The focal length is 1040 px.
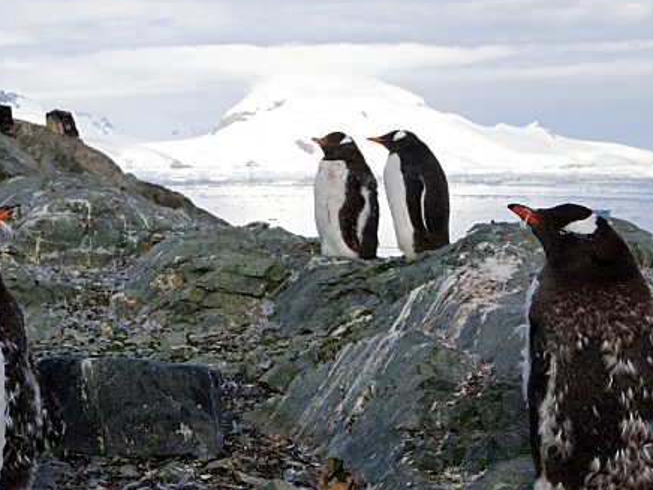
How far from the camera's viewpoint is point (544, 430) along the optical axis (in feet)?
16.9

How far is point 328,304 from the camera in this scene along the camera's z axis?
910 centimetres

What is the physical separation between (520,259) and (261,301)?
304cm

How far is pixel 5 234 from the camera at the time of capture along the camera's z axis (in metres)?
10.7

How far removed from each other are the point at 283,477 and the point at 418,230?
17.9 ft

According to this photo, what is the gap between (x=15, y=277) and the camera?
9.96 m

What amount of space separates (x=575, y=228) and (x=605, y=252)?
0.61ft

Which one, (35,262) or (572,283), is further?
(35,262)

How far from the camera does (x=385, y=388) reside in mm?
6460

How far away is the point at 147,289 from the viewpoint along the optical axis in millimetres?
9952

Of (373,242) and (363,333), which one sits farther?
(373,242)

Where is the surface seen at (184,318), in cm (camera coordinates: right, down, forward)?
(-130, 67, 950)

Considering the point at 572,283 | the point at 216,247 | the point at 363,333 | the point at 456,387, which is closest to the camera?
the point at 572,283

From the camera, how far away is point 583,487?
501cm

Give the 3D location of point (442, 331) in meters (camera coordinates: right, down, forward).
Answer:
(0.79, 0.59, 7.16)

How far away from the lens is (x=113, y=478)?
5.84 m

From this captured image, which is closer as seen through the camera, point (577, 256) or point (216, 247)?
point (577, 256)

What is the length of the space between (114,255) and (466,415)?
5789mm

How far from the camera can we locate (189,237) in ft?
34.5

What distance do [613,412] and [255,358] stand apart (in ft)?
13.3

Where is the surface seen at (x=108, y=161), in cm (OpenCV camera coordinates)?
(-423, -163, 1993)

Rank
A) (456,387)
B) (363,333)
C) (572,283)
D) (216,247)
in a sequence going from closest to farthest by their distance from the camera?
1. (572,283)
2. (456,387)
3. (363,333)
4. (216,247)

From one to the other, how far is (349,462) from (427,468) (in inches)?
21.3
